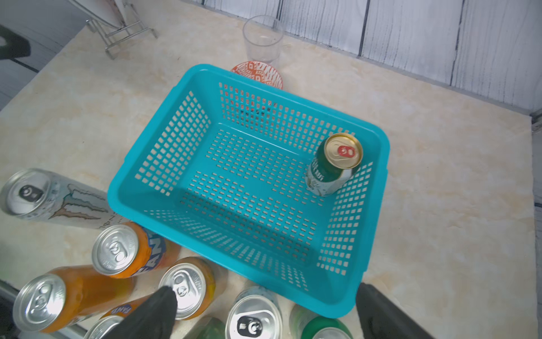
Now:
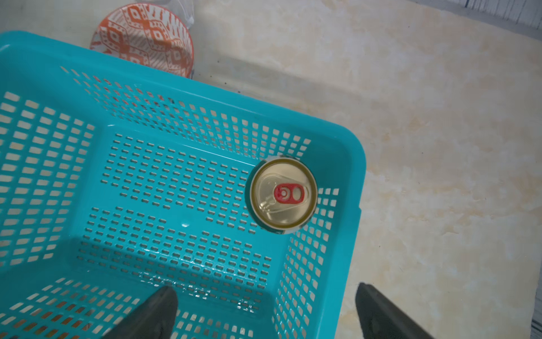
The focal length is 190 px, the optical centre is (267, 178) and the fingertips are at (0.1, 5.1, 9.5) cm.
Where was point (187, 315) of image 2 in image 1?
[254, 251]
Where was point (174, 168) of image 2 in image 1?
[253, 154]
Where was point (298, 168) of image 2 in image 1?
[349, 139]
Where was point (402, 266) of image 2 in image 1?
[418, 246]
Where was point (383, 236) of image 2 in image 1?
[401, 221]
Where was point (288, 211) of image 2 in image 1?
[344, 161]
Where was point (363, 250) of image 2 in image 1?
[386, 229]
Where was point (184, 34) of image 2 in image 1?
[277, 78]
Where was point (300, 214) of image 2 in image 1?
[352, 163]
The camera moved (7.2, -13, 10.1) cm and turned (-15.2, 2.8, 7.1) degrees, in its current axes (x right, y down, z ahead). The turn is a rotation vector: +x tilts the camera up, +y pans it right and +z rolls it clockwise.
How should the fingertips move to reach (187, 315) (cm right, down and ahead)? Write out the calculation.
In image 1: (254, 251)
Lens distortion: small
Corrected for the turn = (254, 251) rotated by (15.2, -2.8, -7.1) degrees = (251, 199)
Shift in y = 199 - 315 = -116 px
Pixels from centre = 199 - 178 = 21 px
Depth = (focal length * move down - pixels from centre * move ahead) / shift = (190 * (-13) - 21 * 10.1) / (-116) = (-2470 - 212.1) / (-116) = -2682.1 / (-116) = 23.1 cm
Right of the camera: about -9.8 cm
Down from the camera: about 15.4 cm
Offset = (right, down, depth) - fingertips = (-9.8, 15.4, 23.1) - (0.1, 5.1, 9.5) = (-9.9, 10.3, 13.6) cm
Would closing now pinch that exact spot? no
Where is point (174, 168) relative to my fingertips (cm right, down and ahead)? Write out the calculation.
In image 1: (253, 154)
Lens distortion: small
Corrected for the turn = (253, 154) rotated by (15.2, -2.8, -7.1) degrees = (236, 102)
Shift in y = 102 - 168 = -66 px
Pixels from centre = 102 - 178 = -76 px
Depth = (focal length * move down - pixels from centre * move ahead) / shift = (190 * (-13) - (-76) * 10.1) / (-66) = (-2470 - (-767.6)) / (-66) = -1702.4 / (-66) = 25.8 cm
Right of the camera = (x - centre x) * depth / focal length = (174 - 267) * 25.8 / 190 = -12.6 cm
Down from the camera = (y - centre y) * depth / focal length = (168 - 178) * 25.8 / 190 = -1.4 cm
Offset = (right, down, depth) - fingertips = (-12.6, -1.4, 25.8) - (0.1, 5.1, 9.5) = (-12.7, -6.5, 16.3) cm
Would closing now pinch that exact spot? no
